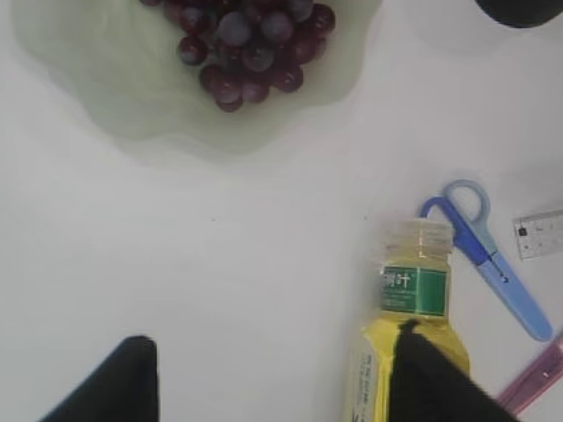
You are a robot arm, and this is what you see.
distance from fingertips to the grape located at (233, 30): 28.6 cm
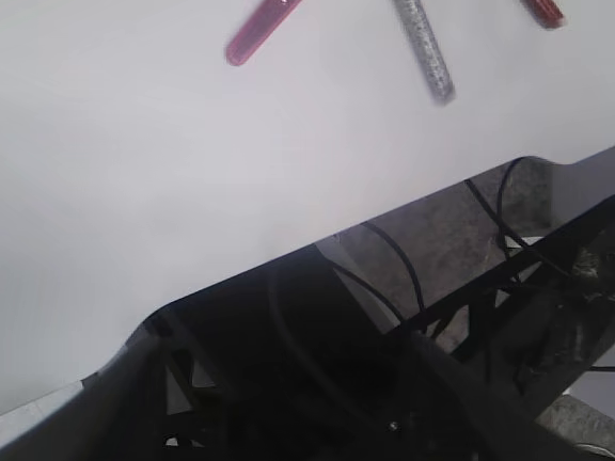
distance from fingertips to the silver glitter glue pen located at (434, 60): 32.2 cm
